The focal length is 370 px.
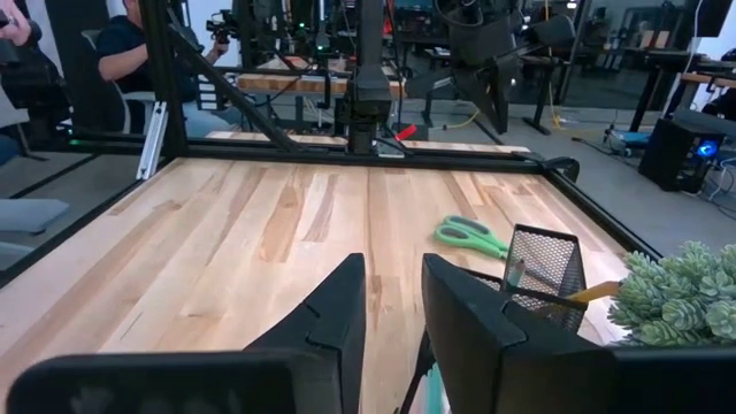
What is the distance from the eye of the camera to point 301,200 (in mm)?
583

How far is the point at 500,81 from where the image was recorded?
39.1cm

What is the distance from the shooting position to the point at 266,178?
0.654m

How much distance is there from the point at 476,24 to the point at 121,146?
687mm

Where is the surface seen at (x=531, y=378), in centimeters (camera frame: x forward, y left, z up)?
(5.4, -2.4, -2.5)

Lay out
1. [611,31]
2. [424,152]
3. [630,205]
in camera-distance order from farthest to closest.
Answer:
[611,31] > [630,205] > [424,152]

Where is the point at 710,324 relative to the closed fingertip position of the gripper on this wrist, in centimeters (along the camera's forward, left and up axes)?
(10.2, -18.5, -4.8)

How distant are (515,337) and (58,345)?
0.392 m

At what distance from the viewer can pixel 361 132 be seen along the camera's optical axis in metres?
0.716

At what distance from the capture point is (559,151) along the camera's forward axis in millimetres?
3574

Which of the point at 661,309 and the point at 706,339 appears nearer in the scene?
the point at 706,339

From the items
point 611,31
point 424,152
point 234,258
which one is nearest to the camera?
point 234,258

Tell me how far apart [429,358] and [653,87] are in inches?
171.84

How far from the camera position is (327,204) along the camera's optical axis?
580 mm

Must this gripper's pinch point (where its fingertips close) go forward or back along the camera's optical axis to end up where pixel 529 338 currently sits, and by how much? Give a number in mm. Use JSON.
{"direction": "back", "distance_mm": 46}

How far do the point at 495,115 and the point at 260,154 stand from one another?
0.464m

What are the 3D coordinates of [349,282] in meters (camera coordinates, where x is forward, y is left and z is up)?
(0.084, 0.004, -0.017)

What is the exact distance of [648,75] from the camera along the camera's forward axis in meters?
3.619

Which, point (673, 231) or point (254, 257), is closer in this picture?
point (254, 257)

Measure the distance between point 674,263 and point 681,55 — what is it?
4268 mm

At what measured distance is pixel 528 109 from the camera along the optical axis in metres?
4.618

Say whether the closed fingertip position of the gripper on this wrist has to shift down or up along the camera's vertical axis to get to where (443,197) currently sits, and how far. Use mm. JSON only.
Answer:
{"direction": "up", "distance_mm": 35}

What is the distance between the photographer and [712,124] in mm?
2770

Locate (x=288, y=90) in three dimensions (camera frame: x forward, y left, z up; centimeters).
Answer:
(164.5, 34.5, 51.4)

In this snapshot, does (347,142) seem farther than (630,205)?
No

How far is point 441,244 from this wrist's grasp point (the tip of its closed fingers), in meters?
0.395

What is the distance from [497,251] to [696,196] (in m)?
3.246
